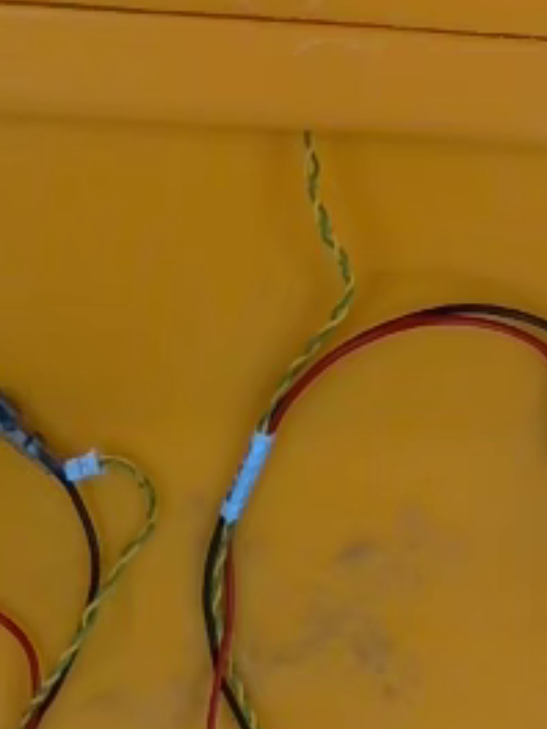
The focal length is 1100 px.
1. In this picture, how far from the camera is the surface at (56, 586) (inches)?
10.4
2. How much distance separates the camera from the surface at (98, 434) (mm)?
246
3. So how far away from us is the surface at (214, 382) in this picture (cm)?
23.9
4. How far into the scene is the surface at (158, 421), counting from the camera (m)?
0.244
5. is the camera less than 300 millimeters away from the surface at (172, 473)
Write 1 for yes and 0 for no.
1
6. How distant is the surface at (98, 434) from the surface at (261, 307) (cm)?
4.7
